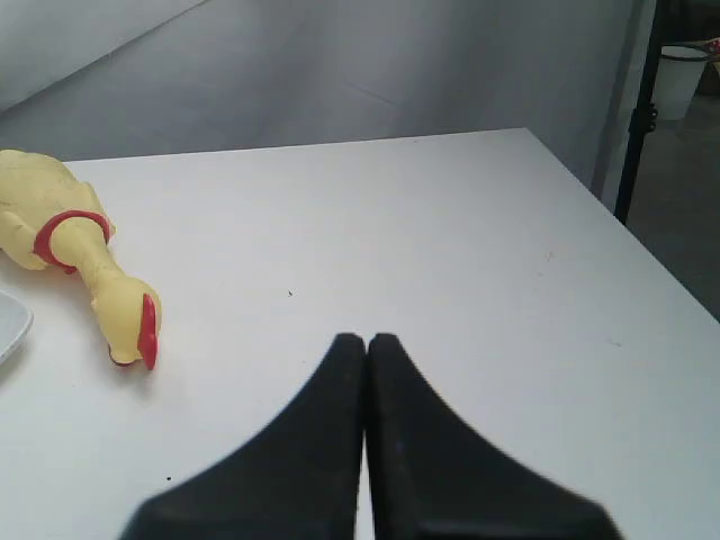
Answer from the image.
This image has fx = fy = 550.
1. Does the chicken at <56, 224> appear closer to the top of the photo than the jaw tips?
yes
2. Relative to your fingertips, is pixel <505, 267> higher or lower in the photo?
higher
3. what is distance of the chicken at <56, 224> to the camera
422 millimeters
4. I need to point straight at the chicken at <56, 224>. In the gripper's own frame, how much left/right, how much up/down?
left 226 millimeters; down 58 millimeters
